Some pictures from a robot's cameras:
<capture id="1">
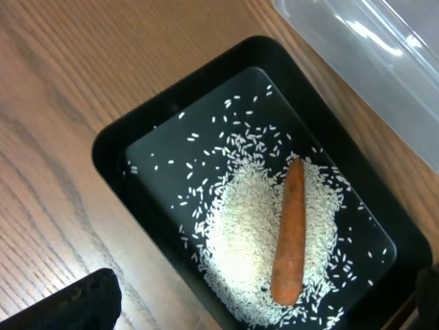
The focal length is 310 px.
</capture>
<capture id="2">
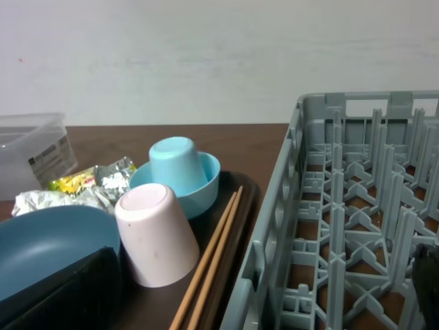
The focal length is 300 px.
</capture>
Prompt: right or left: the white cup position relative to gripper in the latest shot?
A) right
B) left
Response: B

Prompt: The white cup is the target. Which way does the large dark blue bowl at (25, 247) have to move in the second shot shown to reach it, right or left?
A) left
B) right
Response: B

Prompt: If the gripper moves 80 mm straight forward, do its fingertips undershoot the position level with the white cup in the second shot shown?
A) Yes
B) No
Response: A

